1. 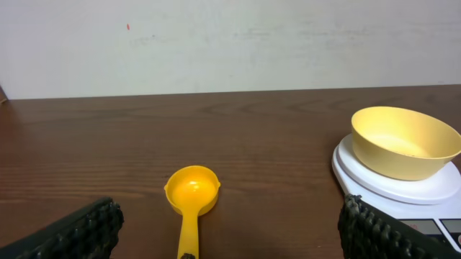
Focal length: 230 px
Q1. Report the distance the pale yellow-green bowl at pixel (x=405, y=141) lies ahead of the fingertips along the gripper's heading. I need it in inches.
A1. Approx. 8.5 in.

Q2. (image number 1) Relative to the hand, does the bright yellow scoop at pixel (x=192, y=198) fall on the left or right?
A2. Left, as far as I can tell.

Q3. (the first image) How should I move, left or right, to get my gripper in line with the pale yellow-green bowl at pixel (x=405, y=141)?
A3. The answer is right.

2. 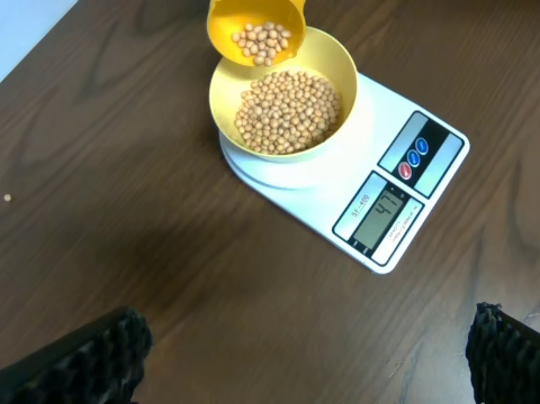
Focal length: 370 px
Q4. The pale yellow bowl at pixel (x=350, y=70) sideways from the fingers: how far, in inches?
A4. About 1.2 in right, I think.

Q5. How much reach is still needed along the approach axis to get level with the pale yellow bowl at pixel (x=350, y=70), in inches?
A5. 9.4 in or so.

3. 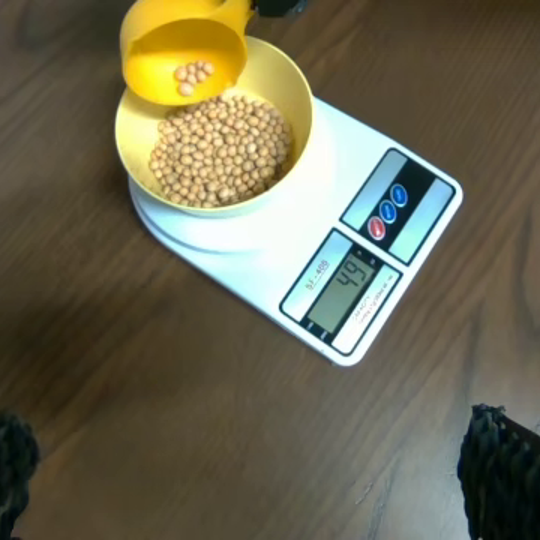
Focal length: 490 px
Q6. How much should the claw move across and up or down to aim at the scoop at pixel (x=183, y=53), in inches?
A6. Needs 1.4 in left and 2.5 in up to point at the scoop at pixel (x=183, y=53).

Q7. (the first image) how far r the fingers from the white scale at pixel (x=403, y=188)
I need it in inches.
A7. The gap is 10.4 in.

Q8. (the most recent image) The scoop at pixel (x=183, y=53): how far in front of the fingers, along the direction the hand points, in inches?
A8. About 8.1 in along the axis.

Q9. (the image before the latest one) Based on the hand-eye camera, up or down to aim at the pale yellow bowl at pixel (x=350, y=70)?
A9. Up from the camera's view.

